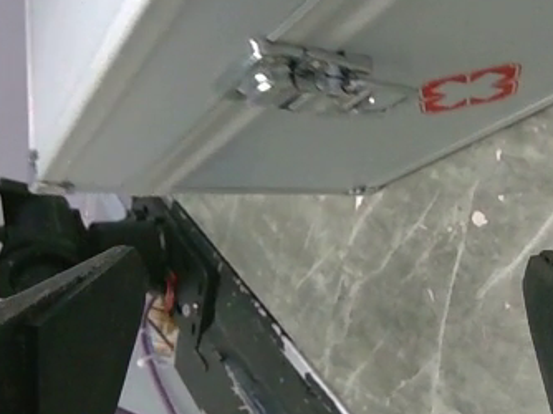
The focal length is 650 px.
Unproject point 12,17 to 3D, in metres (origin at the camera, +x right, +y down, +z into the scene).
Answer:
(-0.281, -0.204, 0.728)

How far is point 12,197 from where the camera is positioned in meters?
0.52

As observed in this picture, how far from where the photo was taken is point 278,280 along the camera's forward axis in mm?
424

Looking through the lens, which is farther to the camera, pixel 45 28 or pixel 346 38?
pixel 45 28

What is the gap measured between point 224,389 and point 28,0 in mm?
312

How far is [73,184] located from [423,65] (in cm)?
14.1

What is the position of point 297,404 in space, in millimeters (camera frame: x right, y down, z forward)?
(14, 120, 403)

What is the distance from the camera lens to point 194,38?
156 mm

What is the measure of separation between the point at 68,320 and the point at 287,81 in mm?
84

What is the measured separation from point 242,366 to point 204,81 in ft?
1.05

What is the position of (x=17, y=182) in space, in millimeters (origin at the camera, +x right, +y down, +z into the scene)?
(-199, -19, 532)

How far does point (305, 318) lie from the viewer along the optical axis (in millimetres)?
396

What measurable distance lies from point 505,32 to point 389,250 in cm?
16.7

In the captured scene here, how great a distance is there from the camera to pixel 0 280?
19.67 inches

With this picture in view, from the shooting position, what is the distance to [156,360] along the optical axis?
62.0cm

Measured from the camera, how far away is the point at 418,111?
0.22 metres

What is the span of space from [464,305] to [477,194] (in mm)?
49

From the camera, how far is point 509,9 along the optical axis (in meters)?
0.16

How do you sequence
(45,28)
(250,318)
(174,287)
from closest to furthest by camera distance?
(45,28), (250,318), (174,287)

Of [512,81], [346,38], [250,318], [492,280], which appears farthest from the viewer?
[250,318]

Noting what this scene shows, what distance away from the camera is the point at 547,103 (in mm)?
230

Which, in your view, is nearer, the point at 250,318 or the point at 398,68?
the point at 398,68

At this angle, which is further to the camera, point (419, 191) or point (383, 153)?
point (419, 191)
